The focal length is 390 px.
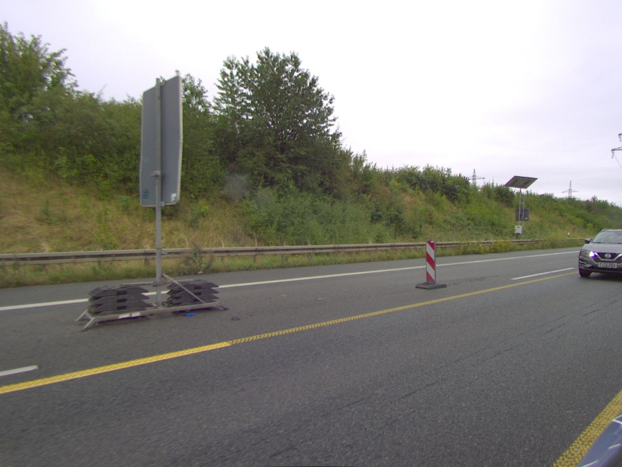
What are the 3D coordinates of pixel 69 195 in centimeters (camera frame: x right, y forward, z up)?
(-1027, 1651, 155)

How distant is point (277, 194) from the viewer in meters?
21.6

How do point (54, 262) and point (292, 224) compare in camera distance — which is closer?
point (54, 262)

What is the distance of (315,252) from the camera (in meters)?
17.5

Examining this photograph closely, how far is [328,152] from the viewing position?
26.4 metres

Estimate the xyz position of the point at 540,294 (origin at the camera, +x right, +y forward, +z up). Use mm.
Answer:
(5252, 8798, -1340)

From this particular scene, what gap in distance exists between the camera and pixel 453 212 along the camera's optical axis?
115ft

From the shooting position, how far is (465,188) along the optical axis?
1589 inches

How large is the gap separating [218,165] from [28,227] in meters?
10.9

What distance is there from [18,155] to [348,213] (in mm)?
16038

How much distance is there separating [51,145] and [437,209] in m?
28.7

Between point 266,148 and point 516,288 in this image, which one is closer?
point 516,288

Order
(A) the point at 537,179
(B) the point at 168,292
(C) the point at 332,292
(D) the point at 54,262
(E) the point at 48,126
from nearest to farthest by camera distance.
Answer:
1. (B) the point at 168,292
2. (C) the point at 332,292
3. (D) the point at 54,262
4. (E) the point at 48,126
5. (A) the point at 537,179

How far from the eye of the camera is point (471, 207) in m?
36.3

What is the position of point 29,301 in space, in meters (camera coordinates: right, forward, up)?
(-5.48, 7.59, -1.28)

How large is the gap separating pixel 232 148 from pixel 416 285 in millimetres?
17121

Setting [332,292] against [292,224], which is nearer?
[332,292]

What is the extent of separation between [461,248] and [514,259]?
4309mm

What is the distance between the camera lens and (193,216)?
1856 cm

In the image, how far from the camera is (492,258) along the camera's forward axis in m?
19.1

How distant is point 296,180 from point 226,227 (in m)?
6.95

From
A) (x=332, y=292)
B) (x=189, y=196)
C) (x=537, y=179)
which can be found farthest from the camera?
(x=537, y=179)

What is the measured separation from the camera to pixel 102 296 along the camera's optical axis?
6.00m
